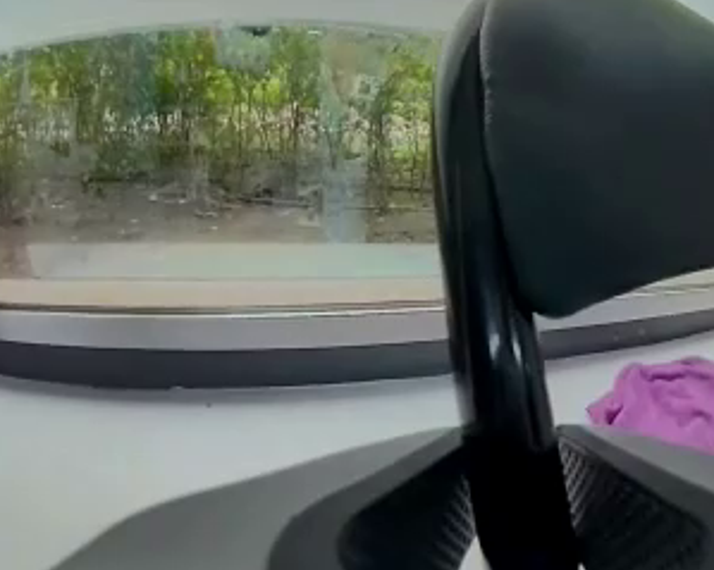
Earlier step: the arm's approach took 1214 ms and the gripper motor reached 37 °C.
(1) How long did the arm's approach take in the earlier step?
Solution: The arm's approach took 1214 ms.
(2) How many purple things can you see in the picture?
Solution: Just one
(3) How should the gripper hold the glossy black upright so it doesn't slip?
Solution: Firmly, with both fingers squarely around it
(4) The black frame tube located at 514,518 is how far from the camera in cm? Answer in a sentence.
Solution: The z-distance from the camera to the black frame tube located at 514,518 is 9.0 cm.
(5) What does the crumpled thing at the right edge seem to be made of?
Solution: Soft fabric
